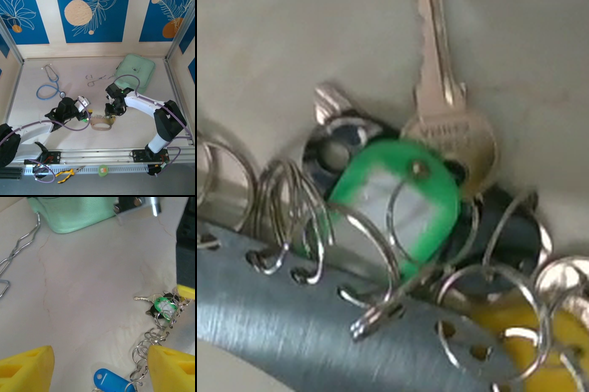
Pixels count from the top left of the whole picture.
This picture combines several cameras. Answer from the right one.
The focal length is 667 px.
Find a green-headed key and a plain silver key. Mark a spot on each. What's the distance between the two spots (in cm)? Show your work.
Green-headed key: at (400, 202), depth ≈ 12.1 cm
Plain silver key: at (442, 108), depth ≈ 12.0 cm
Offset across the image ≈ 1.8 cm
Depth offset = 12.1 − 12.0 = 0.1 cm
Straight-line distance = √(offset across the image² + depth offset²) = √(1.8² + 0.1²) = 1.8 cm
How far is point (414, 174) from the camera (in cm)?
11.7
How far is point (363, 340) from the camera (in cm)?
14.0
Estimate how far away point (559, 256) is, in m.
0.126
